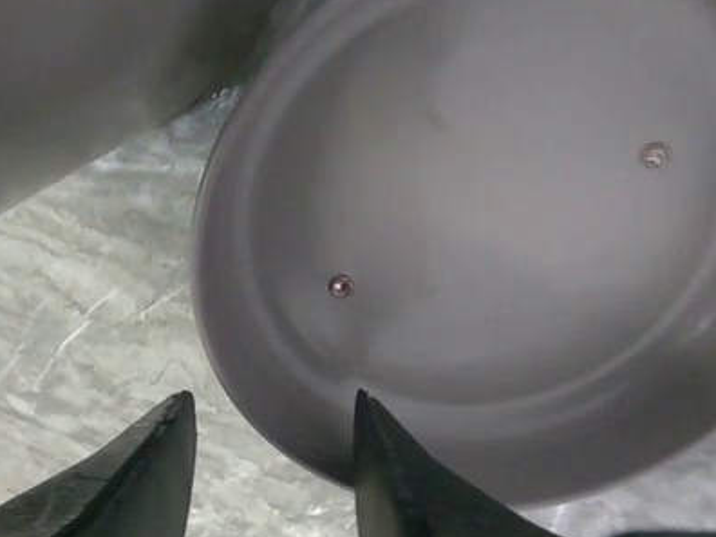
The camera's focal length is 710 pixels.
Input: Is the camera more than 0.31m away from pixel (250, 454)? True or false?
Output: false
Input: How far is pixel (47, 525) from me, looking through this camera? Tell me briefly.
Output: Looks like 0.077m.
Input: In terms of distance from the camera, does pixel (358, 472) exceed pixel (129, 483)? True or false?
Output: true
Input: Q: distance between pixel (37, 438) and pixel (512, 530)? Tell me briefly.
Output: 0.177m
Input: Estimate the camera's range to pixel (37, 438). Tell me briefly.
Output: Around 0.210m.
